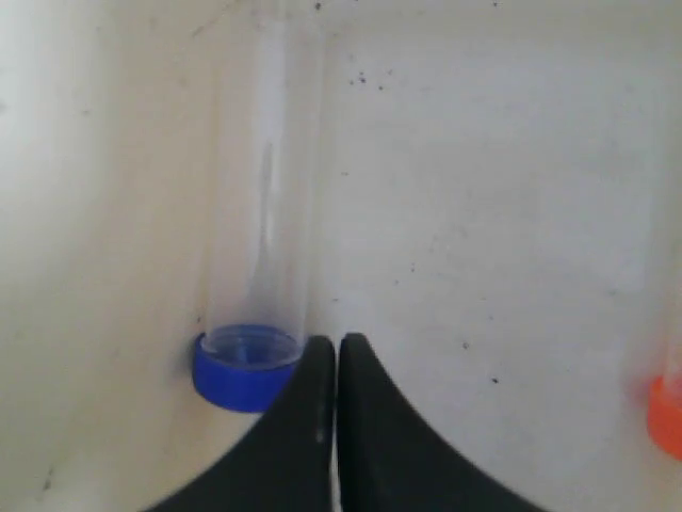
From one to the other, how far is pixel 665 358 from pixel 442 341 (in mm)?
56

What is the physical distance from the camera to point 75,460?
4.78 inches

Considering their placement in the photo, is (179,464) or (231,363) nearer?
(231,363)

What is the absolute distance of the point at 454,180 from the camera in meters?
0.144

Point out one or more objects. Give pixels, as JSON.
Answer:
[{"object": "clear capped tube", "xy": [264, 213]}]

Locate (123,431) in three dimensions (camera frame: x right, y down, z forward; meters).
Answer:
(-0.056, 0.051, 0.137)

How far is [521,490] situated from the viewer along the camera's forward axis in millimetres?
152

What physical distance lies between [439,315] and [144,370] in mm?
82

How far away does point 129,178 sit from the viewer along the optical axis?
0.410 ft

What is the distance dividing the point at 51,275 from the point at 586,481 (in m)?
0.145

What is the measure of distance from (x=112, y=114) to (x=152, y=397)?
7.7cm

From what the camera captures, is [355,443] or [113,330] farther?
[113,330]

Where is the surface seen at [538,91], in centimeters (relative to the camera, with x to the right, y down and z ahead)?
(5.1, -3.6, 13.5)

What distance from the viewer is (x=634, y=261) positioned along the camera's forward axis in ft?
0.440

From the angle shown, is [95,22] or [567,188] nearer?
[95,22]

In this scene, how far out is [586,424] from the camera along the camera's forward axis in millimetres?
144

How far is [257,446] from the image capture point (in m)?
0.073

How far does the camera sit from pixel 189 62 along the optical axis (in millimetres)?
138
